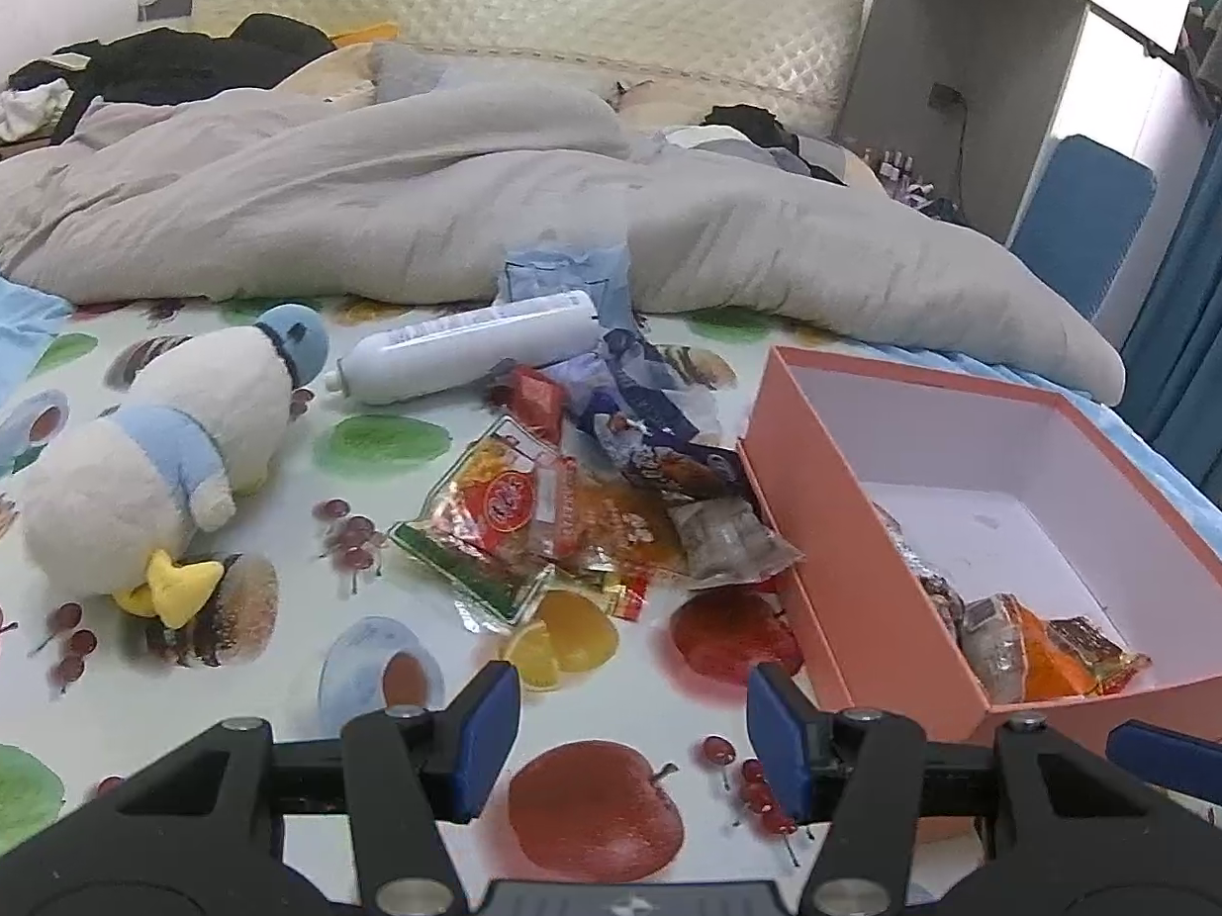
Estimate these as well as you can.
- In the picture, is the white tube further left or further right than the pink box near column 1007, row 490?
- left
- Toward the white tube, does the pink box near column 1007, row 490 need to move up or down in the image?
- up
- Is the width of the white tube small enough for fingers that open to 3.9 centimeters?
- no
